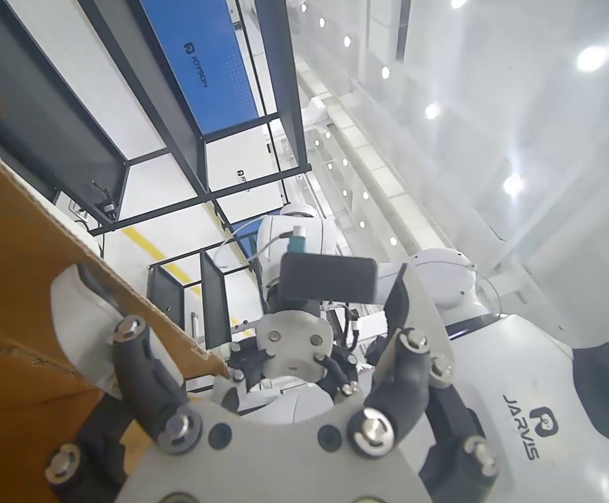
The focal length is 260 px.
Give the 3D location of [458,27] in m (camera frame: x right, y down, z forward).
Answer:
(2.303, -3.313, 3.824)

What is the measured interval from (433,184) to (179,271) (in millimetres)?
5182

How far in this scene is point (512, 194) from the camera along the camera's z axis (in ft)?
14.57

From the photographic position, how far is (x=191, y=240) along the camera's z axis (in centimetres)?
244.7

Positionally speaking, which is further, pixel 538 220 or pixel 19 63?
pixel 538 220

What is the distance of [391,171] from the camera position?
5.68m

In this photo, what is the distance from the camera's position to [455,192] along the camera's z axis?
521.7cm

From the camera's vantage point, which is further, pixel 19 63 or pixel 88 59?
pixel 88 59

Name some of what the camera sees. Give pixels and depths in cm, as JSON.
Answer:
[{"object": "blue panel", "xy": [198, 48], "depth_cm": 197.0}, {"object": "white wall", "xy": [233, 155], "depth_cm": 283.4}]

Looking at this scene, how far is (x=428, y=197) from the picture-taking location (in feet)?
17.95

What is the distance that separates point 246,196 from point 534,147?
4.22 meters

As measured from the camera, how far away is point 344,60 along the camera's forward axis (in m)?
5.88

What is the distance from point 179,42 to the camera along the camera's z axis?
6.238 ft

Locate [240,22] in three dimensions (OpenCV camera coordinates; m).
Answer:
(-0.505, -1.846, 1.962)

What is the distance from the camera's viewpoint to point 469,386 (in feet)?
1.15

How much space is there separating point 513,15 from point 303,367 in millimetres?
5066

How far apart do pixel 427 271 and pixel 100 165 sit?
1.06 m

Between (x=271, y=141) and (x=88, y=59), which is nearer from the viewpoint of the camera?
(x=88, y=59)
